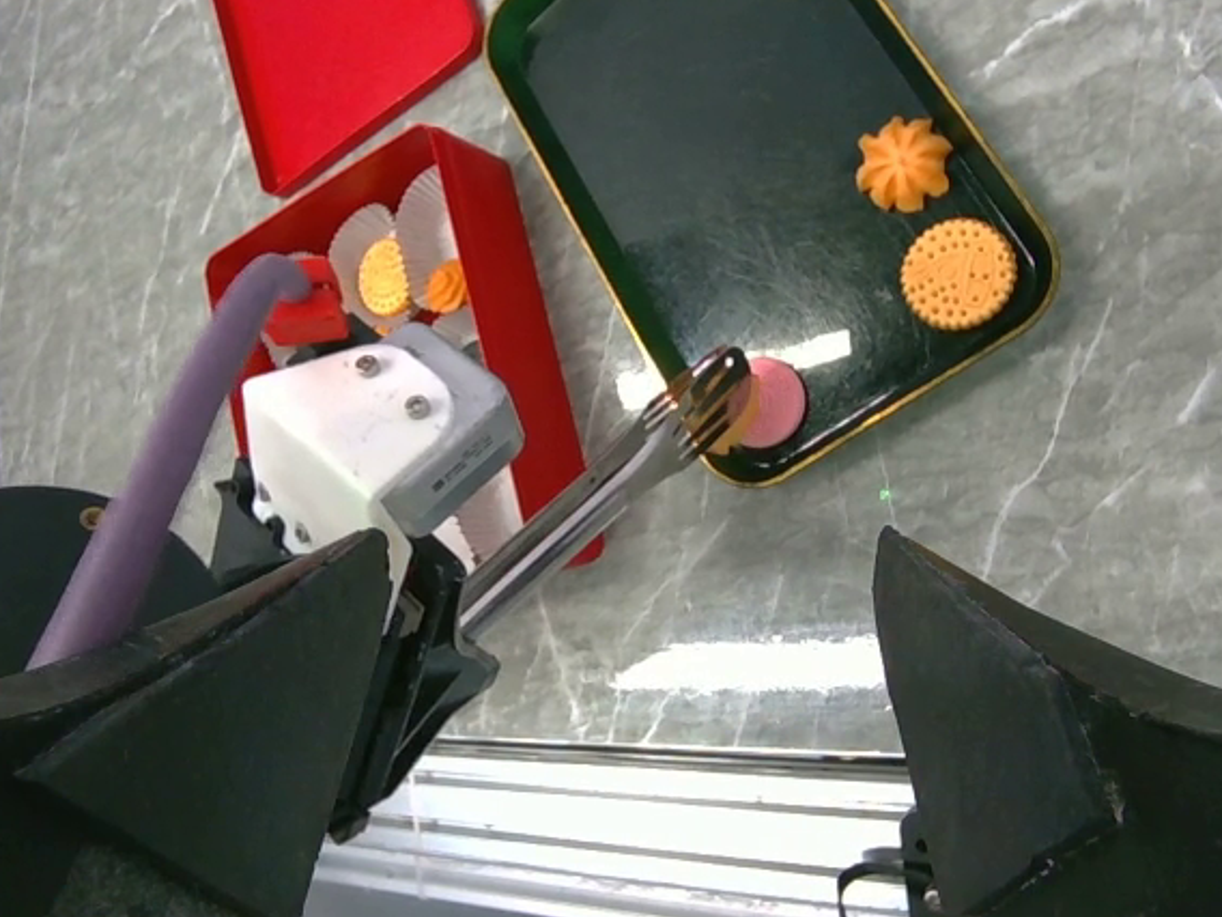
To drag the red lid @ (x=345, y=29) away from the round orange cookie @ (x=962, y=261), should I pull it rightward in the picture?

no

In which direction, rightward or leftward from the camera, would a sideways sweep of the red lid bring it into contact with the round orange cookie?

rightward

